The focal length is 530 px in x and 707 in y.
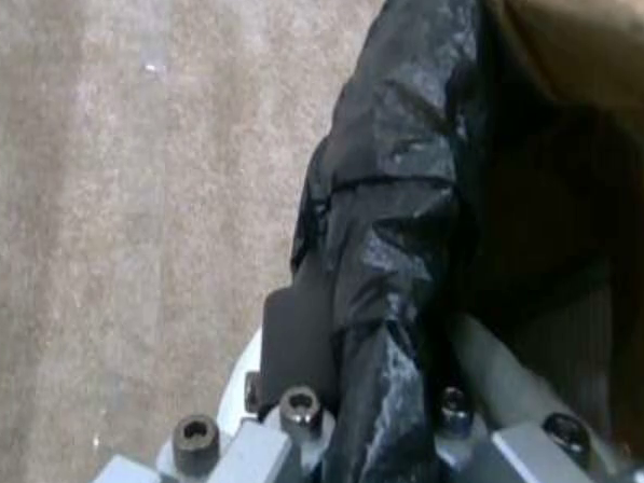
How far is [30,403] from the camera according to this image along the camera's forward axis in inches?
18.50

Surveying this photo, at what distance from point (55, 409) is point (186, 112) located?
0.300 metres

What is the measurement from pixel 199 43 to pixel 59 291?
0.992 ft

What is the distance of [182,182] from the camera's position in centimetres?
60.5

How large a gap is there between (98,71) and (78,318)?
0.807 ft

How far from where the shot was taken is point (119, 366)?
506 mm

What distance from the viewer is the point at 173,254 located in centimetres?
56.7

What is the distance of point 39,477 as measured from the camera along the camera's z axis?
0.447m

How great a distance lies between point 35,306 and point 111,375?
0.094m

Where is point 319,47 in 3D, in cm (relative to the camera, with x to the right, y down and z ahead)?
(-0.4, -19.5, 72.9)

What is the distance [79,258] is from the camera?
0.541m

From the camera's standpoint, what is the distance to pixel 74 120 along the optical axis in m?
0.604

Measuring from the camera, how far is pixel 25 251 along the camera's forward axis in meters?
0.527

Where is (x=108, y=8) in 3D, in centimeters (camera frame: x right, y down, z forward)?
(-27.1, -22.1, 67.1)

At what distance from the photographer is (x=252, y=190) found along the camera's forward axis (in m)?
0.622

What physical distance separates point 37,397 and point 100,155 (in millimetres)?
217

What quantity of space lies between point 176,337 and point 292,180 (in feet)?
0.655

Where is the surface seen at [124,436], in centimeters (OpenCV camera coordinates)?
(-18.5, 13.6, 48.0)
